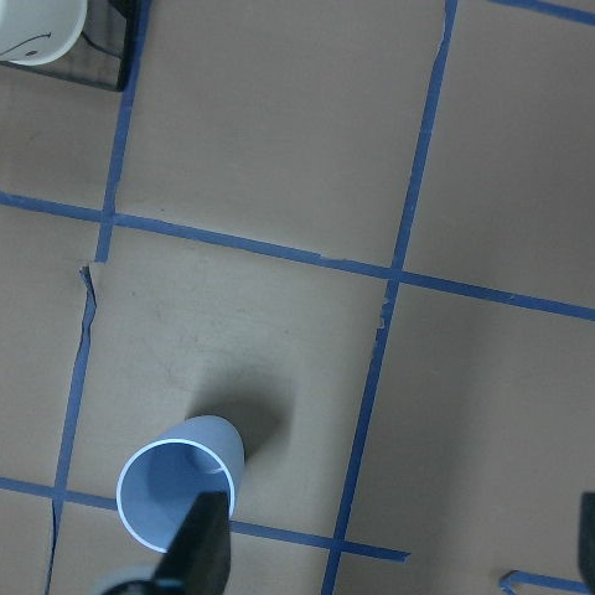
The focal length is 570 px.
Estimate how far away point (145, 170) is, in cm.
46.6
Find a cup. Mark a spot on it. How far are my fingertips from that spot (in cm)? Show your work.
Where the fingertips would meet: pixel (400, 506), depth ≈ 16.0 cm
Cup: pixel (151, 495), depth ≈ 41.8 cm
Forward = object depth − fingertip depth = 41.8 − 16.0 = 25.8 cm
Right of the fingertips ≈ -16.0 cm
Down from the fingertips ≈ 8.5 cm
Total distance = √(forward² + right² + down²) = √(25.8² + (-16.0)² + 8.5²) = 31.5 cm
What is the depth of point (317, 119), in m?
0.467
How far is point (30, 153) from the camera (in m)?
0.462
